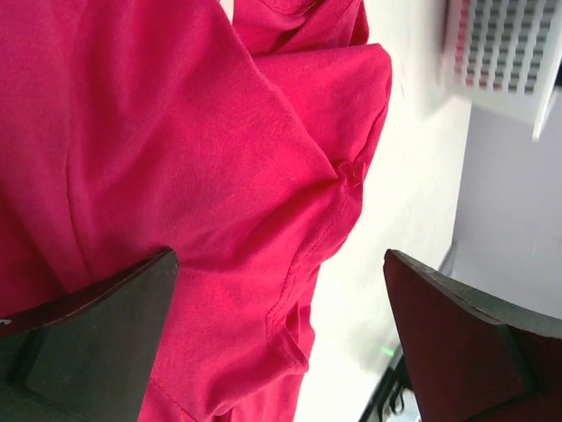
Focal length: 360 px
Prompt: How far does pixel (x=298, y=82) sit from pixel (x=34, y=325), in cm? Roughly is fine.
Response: 15 centimeters.

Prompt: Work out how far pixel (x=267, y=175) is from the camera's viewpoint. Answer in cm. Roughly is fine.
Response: 18 centimeters.

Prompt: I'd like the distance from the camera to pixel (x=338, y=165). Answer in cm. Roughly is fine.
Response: 22 centimeters.

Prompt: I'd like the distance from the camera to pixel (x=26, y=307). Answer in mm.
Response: 108 millimeters.

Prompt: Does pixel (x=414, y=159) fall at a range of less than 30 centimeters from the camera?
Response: No.

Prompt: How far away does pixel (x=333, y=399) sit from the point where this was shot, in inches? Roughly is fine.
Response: 15 inches.

